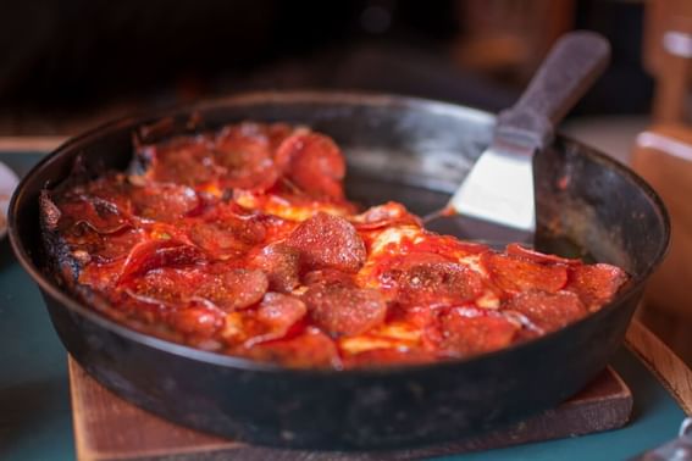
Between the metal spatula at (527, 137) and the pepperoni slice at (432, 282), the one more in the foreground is the pepperoni slice.
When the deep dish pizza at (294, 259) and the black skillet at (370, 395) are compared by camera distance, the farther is the deep dish pizza.
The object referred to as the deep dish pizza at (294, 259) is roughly 28.8 cm long.
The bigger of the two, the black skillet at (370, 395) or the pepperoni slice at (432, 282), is the black skillet.
